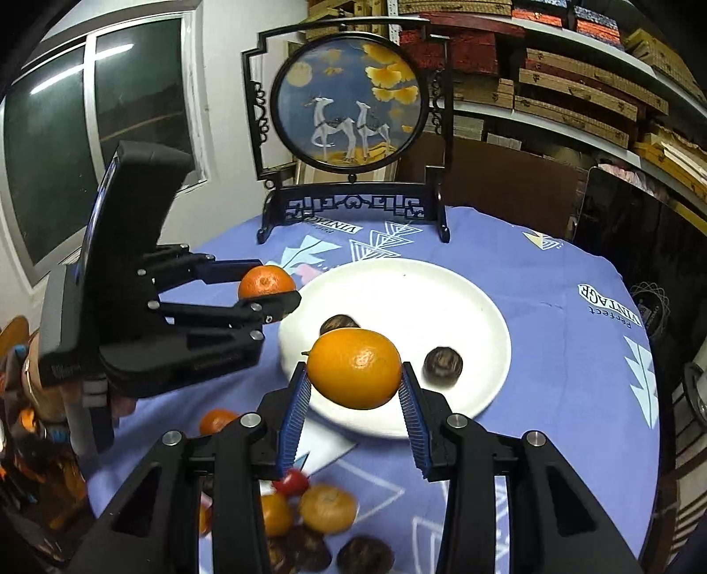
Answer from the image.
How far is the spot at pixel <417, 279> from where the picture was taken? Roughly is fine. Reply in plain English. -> Around 38 centimeters.
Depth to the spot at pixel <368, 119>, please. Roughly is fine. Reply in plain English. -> I'd estimate 44 centimeters.
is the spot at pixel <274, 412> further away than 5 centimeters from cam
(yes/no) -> yes
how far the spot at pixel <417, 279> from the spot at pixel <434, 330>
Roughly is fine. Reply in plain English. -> 9 centimeters
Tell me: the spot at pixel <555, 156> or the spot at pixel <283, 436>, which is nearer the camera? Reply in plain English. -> The spot at pixel <283, 436> is the nearer one.
